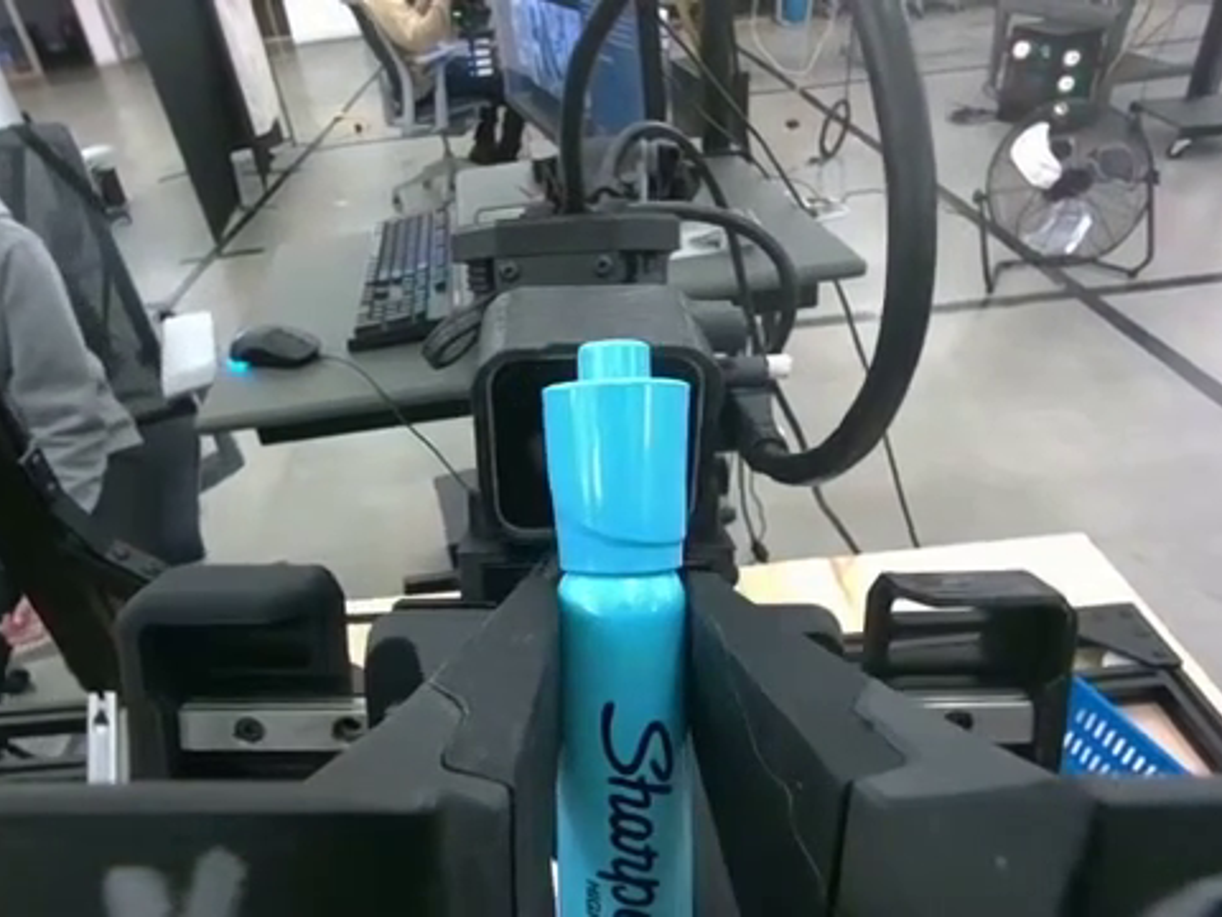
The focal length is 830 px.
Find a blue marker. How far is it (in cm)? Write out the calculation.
Pixel: (619, 411)
Endpoints: (562, 629), (684, 628)
Size in the image = √((684 - 562)² + (629 - 628)²) = 122 px
Physical size ≈ 1.4 cm
Depth = focal length · physical size / size in the image = 830 · 1.4 / 122 = 9.5 cm
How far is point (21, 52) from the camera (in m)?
4.69
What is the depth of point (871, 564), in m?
0.73
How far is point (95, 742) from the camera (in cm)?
55.4
